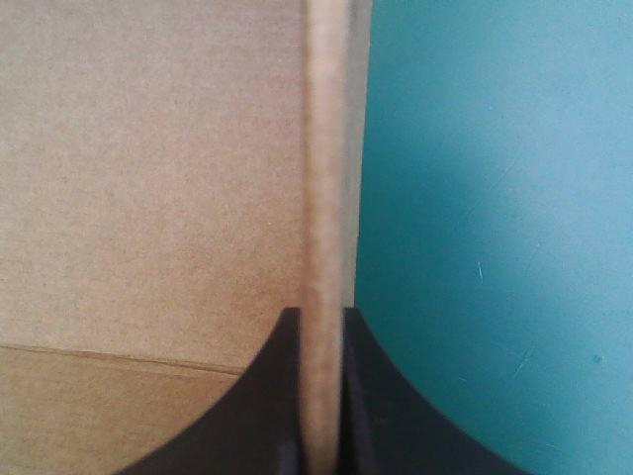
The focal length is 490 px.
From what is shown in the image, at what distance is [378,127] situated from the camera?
0.33 m

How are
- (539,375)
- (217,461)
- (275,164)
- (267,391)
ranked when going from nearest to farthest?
(217,461), (267,391), (275,164), (539,375)

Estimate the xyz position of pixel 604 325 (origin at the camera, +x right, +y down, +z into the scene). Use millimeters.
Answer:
(157, 60, 268)

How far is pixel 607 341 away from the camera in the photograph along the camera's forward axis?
0.27m

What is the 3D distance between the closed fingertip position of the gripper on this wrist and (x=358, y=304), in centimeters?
20.4

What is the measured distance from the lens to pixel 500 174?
0.972ft

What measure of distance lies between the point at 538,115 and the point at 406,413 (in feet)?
0.86

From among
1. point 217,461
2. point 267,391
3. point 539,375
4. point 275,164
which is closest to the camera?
point 217,461

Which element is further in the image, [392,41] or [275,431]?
[392,41]

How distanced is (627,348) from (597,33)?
0.582 feet

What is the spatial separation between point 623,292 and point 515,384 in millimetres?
77

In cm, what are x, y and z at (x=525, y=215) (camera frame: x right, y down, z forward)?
(12.3, 0.0, 28.9)

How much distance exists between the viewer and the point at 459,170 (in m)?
0.31

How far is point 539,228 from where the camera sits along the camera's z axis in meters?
0.28

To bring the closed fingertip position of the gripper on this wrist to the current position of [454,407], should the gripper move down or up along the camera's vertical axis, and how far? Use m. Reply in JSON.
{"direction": "down", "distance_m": 0.083}

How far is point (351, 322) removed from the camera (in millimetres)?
109

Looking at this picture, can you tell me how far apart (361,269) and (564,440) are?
0.15m

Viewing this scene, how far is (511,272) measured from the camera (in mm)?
288

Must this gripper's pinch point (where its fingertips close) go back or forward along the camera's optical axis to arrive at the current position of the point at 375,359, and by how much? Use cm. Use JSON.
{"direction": "back", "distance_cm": 2.9}

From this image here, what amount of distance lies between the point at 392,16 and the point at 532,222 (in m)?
0.16

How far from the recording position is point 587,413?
266mm

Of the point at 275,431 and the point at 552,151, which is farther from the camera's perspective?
the point at 552,151

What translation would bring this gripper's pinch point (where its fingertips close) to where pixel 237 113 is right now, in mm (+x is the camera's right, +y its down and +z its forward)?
(-28, -67, 48)

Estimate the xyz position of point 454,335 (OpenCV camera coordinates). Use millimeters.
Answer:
(84, 74, 297)

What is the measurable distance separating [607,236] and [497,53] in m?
0.12

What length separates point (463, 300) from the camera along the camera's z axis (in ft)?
0.97

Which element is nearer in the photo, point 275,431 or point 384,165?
point 275,431
